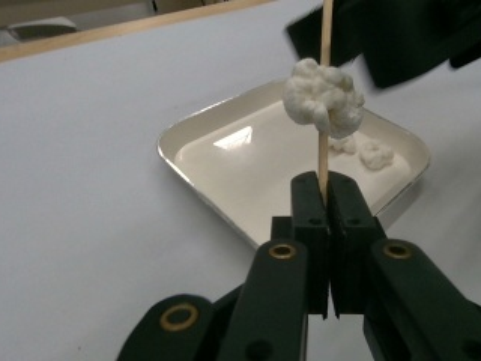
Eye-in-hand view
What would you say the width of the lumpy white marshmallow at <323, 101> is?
0.018 m.
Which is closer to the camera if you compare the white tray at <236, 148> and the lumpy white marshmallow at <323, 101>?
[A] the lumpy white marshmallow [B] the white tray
[A] the lumpy white marshmallow
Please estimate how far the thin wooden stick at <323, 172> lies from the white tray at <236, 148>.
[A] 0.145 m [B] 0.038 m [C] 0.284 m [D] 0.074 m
[A] 0.145 m
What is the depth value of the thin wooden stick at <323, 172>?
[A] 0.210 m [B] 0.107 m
[B] 0.107 m
